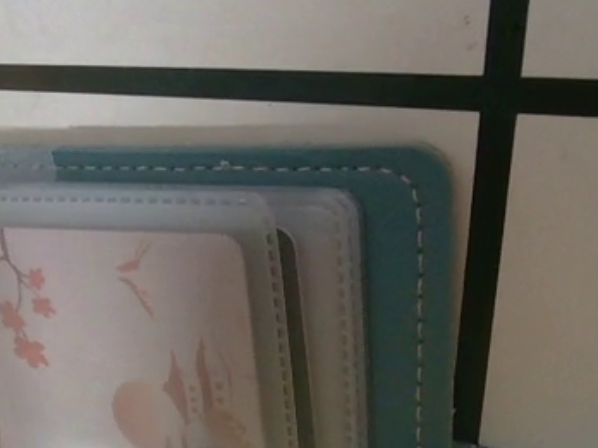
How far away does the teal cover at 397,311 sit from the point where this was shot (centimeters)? 8.7 centimeters.
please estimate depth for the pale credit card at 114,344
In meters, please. 0.095 meters.
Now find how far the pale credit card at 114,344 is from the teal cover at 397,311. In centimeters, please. 4.0 centimeters.
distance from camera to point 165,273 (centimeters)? 9.0 centimeters.
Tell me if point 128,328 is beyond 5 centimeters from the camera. Yep.
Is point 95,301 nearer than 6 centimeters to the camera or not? Nope.
